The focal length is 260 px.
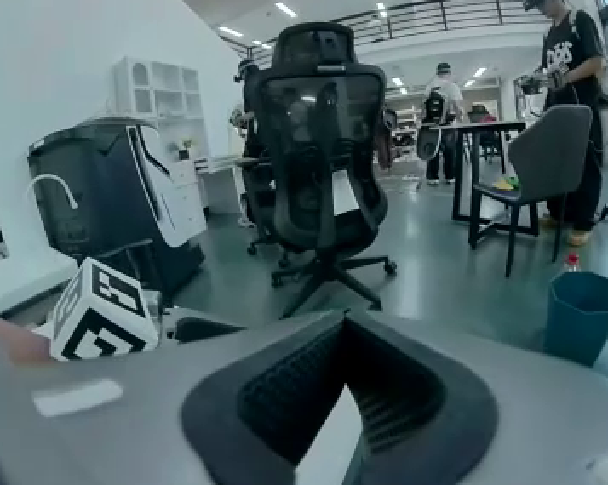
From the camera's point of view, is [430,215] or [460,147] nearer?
[460,147]

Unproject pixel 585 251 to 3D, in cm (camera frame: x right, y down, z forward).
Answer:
(150.3, 14.3, 92.7)

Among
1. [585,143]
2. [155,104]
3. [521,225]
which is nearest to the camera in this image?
[585,143]

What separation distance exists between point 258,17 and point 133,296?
6.610 meters

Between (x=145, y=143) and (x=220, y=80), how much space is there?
2.395 metres

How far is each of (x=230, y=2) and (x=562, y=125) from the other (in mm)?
6635

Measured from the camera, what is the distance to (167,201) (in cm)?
144.5

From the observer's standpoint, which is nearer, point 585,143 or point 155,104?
point 585,143

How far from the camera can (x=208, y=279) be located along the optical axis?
1607 mm

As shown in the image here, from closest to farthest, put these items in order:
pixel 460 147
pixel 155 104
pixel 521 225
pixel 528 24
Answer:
pixel 521 225
pixel 460 147
pixel 155 104
pixel 528 24

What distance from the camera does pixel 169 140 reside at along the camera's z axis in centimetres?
253.0

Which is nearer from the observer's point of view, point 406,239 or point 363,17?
point 406,239

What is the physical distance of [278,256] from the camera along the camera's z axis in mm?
1741

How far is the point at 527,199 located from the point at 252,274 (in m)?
1.468

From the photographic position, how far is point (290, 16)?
4.257m

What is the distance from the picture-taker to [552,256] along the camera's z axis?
982mm

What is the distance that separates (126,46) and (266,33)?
160.11 inches

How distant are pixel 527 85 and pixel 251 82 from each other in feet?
5.166

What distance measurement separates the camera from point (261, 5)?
411.7cm

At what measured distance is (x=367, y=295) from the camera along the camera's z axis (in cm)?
105.5

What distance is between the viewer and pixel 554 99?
2.960 ft

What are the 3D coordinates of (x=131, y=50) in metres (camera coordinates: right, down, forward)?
(-1.830, -1.782, 1.935)

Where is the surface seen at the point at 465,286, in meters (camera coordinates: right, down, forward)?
(0.737, 0.236, 1.066)
